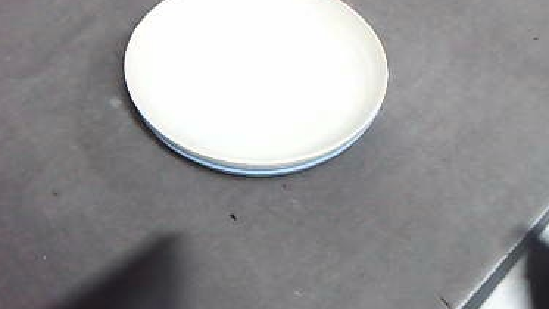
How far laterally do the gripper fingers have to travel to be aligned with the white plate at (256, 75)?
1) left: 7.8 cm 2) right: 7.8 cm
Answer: 1)
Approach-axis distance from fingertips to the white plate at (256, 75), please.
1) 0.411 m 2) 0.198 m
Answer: 1)
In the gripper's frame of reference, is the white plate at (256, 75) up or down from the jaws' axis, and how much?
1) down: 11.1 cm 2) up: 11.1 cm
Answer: 1)
